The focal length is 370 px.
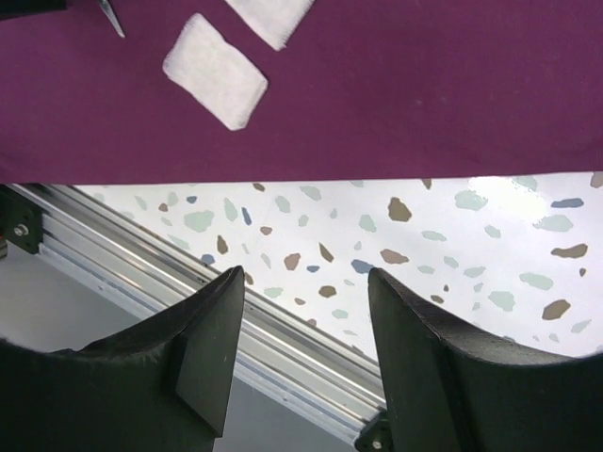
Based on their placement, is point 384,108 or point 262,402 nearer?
point 384,108

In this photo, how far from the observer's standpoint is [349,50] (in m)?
0.218

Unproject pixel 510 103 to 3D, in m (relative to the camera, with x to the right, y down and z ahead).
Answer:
(0.112, -0.072, 0.204)

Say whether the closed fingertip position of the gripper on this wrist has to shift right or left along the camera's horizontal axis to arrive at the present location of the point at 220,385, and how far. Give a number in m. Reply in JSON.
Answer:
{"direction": "left", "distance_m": 0.025}

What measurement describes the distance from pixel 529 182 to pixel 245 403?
0.376 meters

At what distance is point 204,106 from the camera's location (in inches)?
10.53

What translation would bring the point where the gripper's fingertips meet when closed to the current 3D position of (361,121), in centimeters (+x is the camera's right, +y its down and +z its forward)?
(3.5, -8.8, 8.7)

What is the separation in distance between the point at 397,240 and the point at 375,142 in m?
0.074

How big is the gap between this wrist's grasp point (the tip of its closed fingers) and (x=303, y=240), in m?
0.149

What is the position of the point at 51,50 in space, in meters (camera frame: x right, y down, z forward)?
(-0.204, -0.144, 0.290)

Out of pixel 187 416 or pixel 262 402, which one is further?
pixel 262 402

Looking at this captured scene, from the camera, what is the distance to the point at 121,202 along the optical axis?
13.73 inches

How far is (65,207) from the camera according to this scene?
0.387 m

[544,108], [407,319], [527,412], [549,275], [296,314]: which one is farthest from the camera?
[296,314]

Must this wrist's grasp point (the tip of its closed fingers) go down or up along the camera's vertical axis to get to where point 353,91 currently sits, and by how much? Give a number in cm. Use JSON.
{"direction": "up", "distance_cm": 10.5}

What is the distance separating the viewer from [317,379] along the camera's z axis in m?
0.371

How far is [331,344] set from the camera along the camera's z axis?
0.344 meters

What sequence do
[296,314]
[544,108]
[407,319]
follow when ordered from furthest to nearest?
[296,314] > [544,108] > [407,319]

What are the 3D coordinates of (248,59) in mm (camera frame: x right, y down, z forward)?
(-40, -112, 240)

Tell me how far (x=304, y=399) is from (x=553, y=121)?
1.104 ft

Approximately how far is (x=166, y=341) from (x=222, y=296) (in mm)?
37

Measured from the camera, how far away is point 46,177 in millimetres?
364

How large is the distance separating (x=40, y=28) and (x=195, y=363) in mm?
326

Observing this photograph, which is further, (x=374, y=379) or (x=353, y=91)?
(x=374, y=379)

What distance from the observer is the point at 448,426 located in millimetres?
68

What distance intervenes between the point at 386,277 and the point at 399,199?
0.134 metres

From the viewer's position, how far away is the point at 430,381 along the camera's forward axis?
0.077 meters
